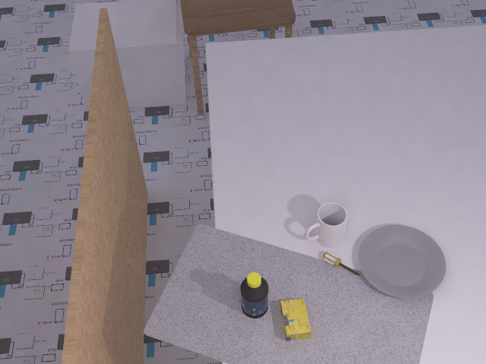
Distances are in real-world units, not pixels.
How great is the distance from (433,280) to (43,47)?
2383mm

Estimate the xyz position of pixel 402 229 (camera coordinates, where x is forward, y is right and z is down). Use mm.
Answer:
(1576, 378, 113)

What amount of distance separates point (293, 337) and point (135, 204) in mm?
1004

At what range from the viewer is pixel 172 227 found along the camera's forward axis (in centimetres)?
252.3

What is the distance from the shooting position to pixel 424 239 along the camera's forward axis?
1.558 m

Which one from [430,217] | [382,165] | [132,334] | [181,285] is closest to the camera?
[181,285]

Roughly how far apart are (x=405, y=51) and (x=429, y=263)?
0.761 meters

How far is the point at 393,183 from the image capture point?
1689mm

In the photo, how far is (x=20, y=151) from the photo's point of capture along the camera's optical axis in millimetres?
2792

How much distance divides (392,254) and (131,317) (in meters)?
0.860

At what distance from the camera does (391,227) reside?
157.8cm

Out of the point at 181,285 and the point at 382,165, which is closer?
the point at 181,285

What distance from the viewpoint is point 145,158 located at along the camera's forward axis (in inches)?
108.25

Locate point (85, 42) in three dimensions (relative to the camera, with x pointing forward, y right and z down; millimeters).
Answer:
(2697, -640, -569)

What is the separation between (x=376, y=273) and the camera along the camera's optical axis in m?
1.516

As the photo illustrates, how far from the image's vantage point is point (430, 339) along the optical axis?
4.658 ft
